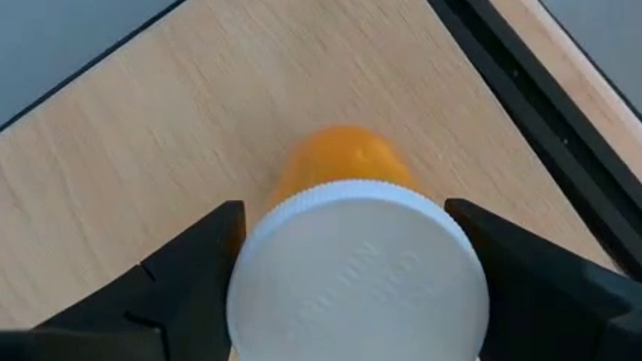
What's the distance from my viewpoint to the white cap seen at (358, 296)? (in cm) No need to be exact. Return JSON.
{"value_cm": 8}
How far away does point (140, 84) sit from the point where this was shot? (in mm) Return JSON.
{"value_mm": 153}
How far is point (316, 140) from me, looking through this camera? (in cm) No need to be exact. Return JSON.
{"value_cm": 15}
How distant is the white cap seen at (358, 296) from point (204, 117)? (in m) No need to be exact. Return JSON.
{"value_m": 0.09}
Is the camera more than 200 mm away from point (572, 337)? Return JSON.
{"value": false}
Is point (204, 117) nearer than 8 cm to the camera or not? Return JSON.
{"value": false}
